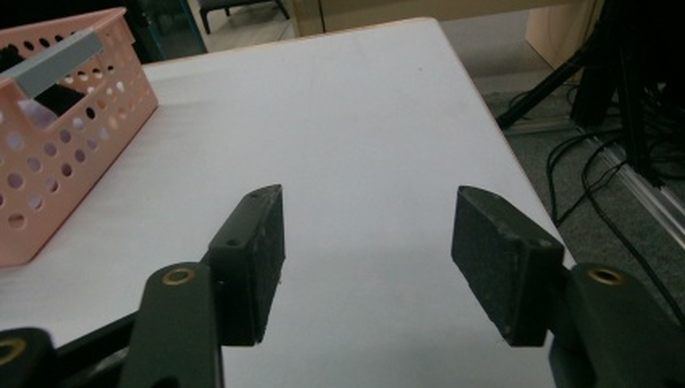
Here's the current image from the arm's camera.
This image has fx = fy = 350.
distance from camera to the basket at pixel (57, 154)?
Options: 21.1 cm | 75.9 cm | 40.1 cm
21.1 cm
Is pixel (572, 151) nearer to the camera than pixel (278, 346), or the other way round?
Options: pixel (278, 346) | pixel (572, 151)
pixel (278, 346)
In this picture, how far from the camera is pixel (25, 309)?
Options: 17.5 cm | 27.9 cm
17.5 cm
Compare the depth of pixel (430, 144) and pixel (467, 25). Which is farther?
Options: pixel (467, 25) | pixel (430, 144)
pixel (467, 25)
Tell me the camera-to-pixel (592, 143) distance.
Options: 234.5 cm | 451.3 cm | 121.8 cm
121.8 cm
